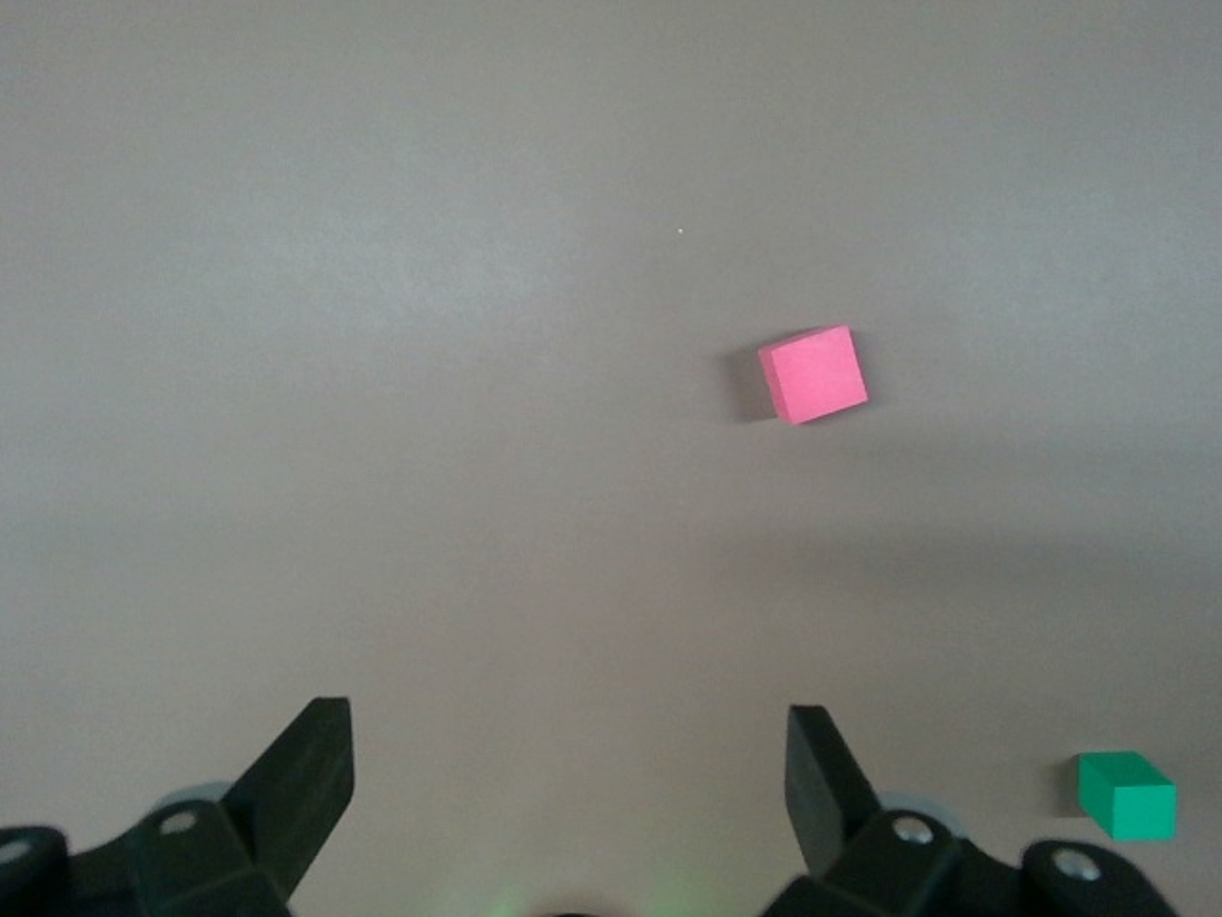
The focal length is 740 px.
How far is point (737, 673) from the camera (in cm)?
65.0
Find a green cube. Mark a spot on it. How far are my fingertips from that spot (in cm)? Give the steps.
Where the fingertips would meet: pixel (570, 746), depth ≈ 16.4 cm
Green cube: pixel (1127, 793), depth ≈ 60.3 cm
Forward = object depth - fingertip depth = 60.3 - 16.4 = 43.9 cm
Right of the fingertips ≈ 43.0 cm
Down from the fingertips ≈ 20.7 cm
Total distance = sqrt(forward^2 + right^2 + down^2) = sqrt(43.9^2 + 43.0^2 + 20.7^2) = 64.8 cm
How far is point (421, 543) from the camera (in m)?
0.642
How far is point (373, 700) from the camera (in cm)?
66.8
